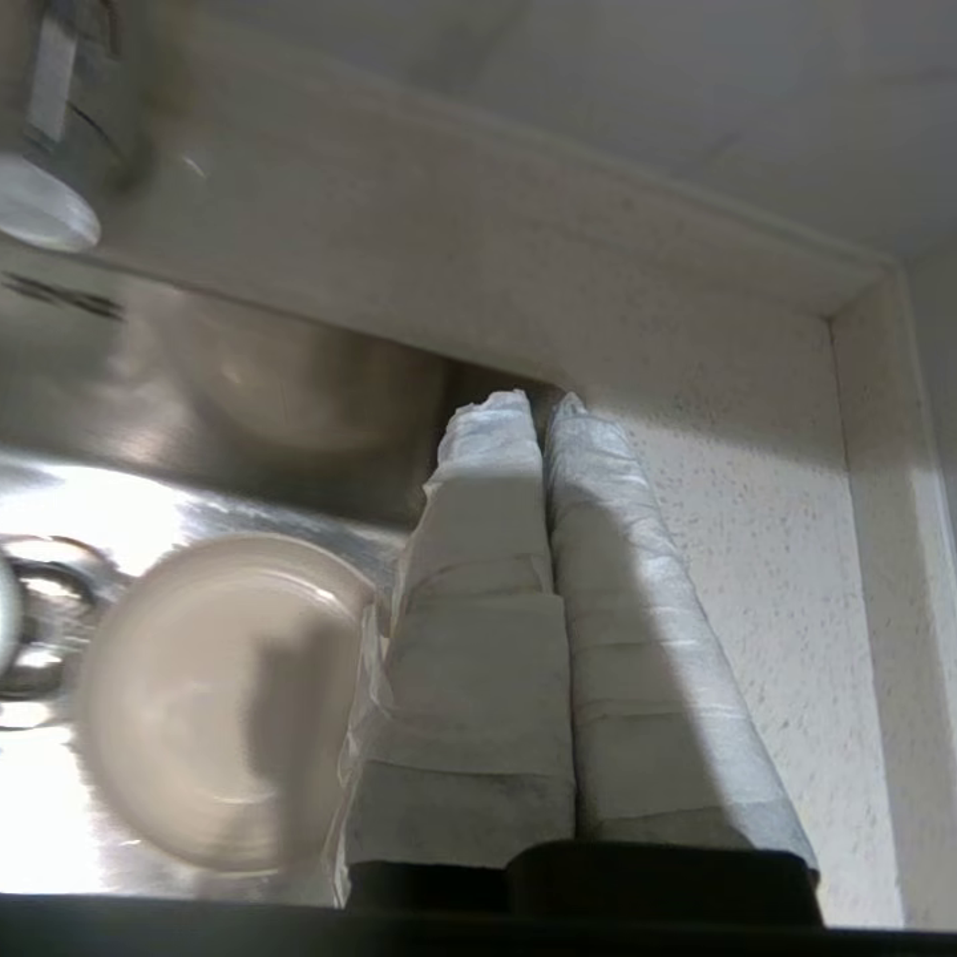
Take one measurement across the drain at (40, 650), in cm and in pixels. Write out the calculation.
Physical size: about 11.0 cm
Opposite edges: (28, 728), (59, 539)
Apparent size = sqrt((59 - 28)^2 + (728 - 539)^2) = 192 px
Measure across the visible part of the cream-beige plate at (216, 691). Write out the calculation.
Physical size: about 19.0 cm
Opposite edges: (188, 861), (243, 536)
Apparent size = sqrt((243 - 188)^2 + (861 - 536)^2) = 330 px
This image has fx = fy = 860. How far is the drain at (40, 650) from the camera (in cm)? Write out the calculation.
Distance = focal length * physical size / apparent size = 860 * 11.0 / 192 = 49.3 cm
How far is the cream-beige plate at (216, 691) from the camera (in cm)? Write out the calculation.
Distance = focal length * physical size / apparent size = 860 * 19.0 / 330 = 49.5 cm
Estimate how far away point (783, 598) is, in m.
0.420
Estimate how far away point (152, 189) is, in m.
0.378
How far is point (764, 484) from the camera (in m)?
0.439
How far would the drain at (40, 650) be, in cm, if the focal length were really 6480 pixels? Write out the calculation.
Distance = focal length * physical size / apparent size = 6480 * 11.0 / 192 = 371.2 cm
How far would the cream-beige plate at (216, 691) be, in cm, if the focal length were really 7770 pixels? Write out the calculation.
Distance = focal length * physical size / apparent size = 7770 * 19.0 / 330 = 447.4 cm
